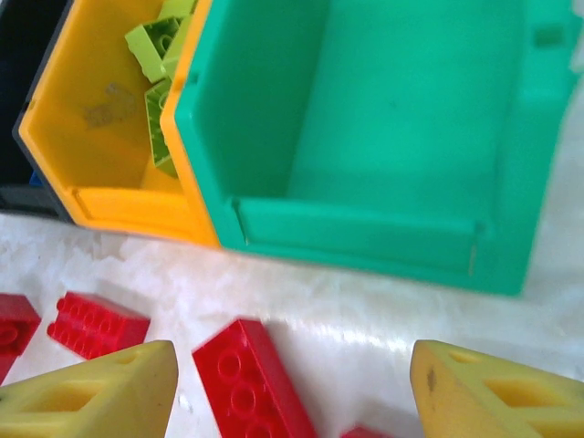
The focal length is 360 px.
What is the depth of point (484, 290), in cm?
11.7
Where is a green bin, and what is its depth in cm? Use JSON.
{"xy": [392, 119], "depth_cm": 18.0}
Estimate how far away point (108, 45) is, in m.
0.224
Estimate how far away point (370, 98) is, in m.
0.189
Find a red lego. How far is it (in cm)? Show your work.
Position in the image: (251, 378)
Edges: (211, 409), (287, 373)
Size in the image = sqrt((287 - 211)**2 + (409 - 373)**2) = 84 px
Real size ~ 3.7 cm
Distance = focal length * real size / size in the image = 360 * 3.7 / 84 = 15.9 cm
